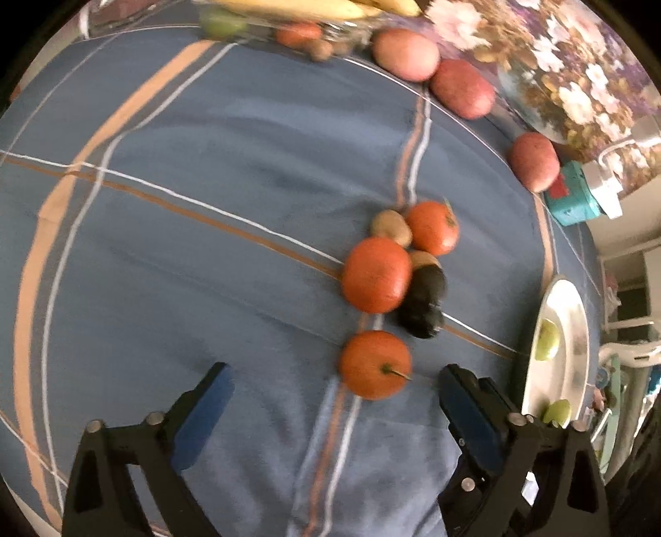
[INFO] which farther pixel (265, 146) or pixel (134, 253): pixel (265, 146)
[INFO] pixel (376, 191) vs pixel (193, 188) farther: pixel (376, 191)
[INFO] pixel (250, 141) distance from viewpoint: 5.2 in
